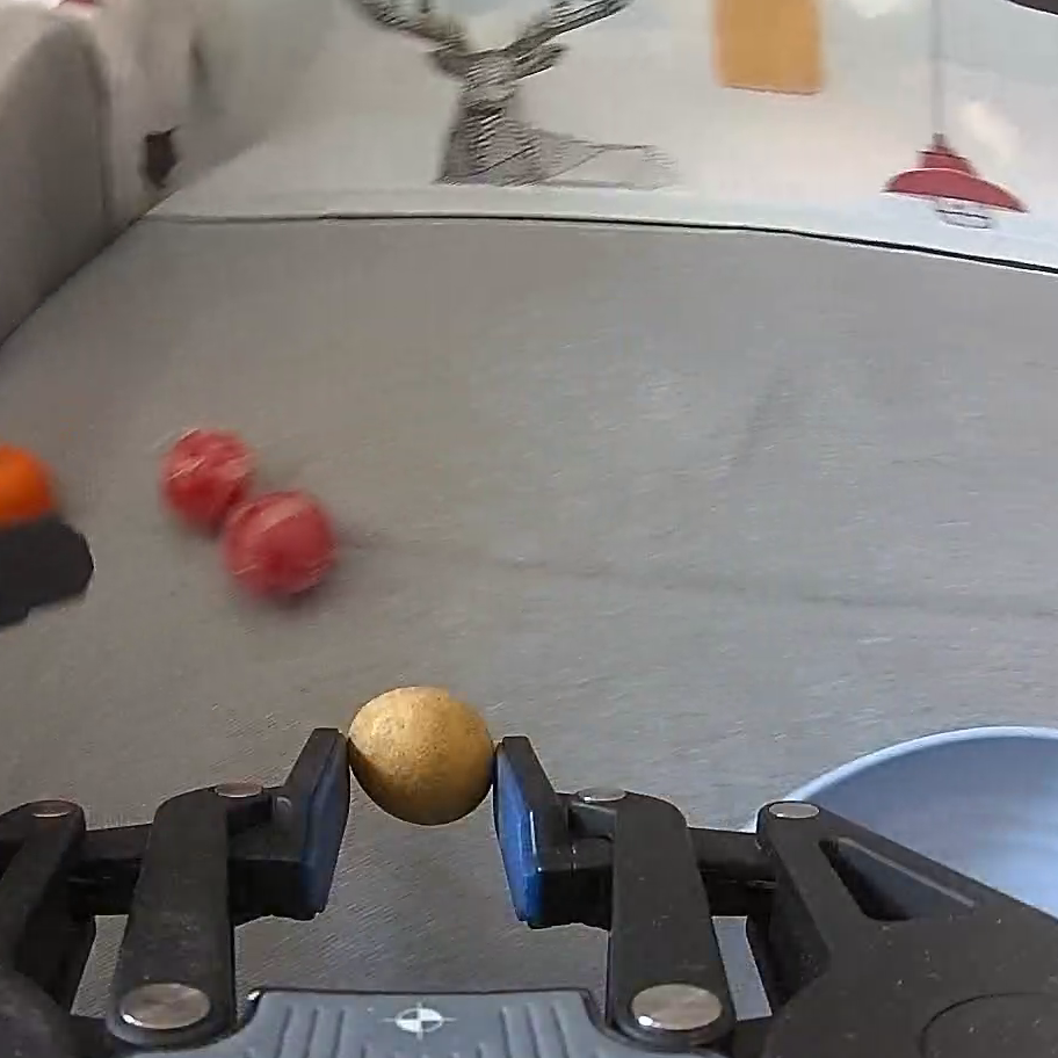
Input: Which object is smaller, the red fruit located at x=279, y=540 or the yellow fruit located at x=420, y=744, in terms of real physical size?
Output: yellow fruit
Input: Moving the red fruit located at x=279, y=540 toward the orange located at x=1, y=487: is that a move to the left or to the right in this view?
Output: left
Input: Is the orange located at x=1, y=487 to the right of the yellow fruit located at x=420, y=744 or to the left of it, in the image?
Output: left
